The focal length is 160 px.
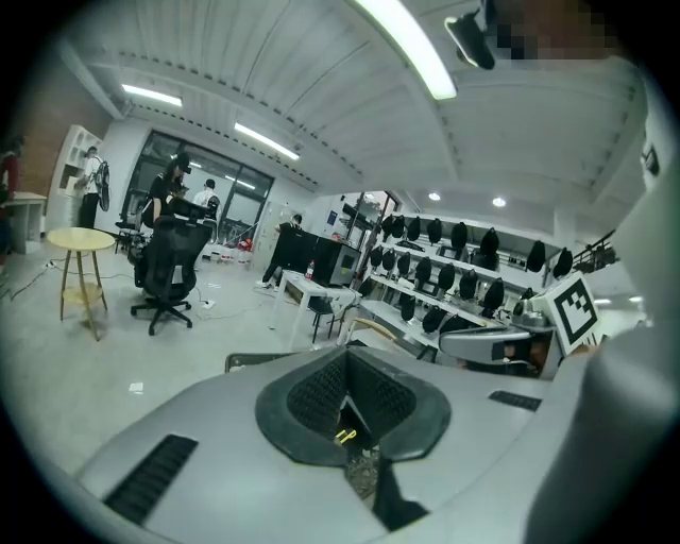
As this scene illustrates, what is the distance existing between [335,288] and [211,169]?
4.112 metres

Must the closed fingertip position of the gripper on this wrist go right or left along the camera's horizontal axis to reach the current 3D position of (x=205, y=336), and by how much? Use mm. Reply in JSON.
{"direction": "left", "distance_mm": 1327}

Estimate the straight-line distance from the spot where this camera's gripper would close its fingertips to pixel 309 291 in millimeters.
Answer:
1333

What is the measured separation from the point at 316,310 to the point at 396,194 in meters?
7.283

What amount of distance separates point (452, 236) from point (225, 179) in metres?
4.688

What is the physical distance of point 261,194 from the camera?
380.2 cm

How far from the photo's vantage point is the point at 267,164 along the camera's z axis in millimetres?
3468

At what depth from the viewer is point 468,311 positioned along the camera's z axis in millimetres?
1336

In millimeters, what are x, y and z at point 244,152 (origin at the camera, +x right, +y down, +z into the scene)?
(-2425, -2879, 3029)

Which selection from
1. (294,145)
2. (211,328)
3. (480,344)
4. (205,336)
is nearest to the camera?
(480,344)

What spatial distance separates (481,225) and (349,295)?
152.8 centimetres

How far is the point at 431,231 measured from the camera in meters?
1.487

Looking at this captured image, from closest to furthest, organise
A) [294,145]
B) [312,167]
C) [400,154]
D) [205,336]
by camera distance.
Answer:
[205,336] < [400,154] < [294,145] < [312,167]

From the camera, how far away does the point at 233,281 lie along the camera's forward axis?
263.2 cm

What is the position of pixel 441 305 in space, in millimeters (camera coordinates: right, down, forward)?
(913, 334, 1359)

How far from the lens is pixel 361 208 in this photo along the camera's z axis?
6.351 metres

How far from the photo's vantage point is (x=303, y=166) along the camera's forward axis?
11.194ft

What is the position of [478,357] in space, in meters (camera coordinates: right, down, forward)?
(0.136, 0.089, 0.122)

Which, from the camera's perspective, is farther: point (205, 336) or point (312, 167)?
point (312, 167)

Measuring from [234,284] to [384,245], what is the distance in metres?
2.584

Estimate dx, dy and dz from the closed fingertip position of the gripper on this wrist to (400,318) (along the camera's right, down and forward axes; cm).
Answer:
(67.4, 53.8, 175.3)

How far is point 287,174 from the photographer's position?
3770 mm

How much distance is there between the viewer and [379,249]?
1.913m

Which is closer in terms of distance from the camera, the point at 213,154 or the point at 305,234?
the point at 305,234

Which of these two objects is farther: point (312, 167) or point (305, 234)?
point (312, 167)

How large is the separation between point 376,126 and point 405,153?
23.64 inches

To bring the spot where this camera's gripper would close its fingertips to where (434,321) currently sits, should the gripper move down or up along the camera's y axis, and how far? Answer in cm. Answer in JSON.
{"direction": "down", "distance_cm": 41.9}
